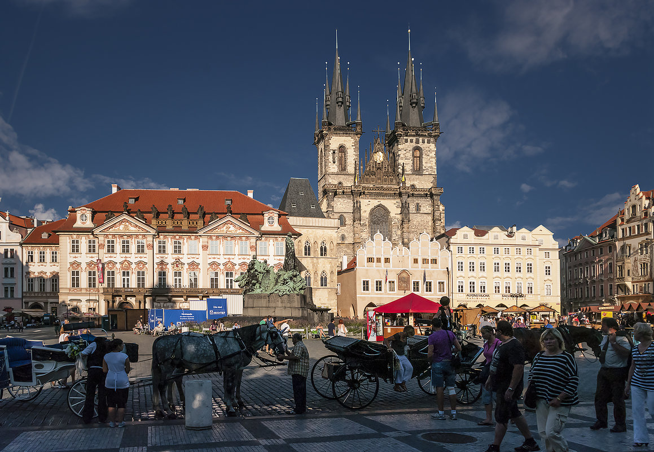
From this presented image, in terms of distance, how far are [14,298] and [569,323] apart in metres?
52.2

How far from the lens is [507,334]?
847cm

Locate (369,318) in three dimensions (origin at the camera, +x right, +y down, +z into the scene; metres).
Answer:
(2.18, 4.76, 32.62)

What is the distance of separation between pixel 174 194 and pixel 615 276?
50643 millimetres

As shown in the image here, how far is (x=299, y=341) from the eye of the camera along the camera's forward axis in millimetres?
11656

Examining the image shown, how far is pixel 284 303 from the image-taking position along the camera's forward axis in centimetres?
3475

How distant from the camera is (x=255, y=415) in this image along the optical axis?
11.3 meters

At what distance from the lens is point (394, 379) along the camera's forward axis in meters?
12.1

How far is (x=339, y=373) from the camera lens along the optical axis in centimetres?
1180

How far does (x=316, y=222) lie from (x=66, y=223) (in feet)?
90.0

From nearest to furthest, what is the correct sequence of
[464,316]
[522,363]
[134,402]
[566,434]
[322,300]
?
[522,363] < [566,434] < [134,402] < [464,316] < [322,300]

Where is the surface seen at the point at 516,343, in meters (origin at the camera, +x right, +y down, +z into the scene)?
(2.47, 1.53, 8.26)

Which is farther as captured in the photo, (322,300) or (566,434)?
(322,300)

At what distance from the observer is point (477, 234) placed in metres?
75.0

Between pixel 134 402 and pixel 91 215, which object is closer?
pixel 134 402

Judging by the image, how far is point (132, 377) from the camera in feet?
53.3

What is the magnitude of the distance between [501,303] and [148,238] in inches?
1562

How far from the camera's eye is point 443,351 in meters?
11.0

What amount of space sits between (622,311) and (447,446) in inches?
1996

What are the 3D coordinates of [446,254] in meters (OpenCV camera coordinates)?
(13.43, 3.24, 71.50)

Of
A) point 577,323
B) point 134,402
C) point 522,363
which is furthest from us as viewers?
point 577,323

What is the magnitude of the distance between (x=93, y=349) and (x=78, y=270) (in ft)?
176

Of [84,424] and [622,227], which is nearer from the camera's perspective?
[84,424]
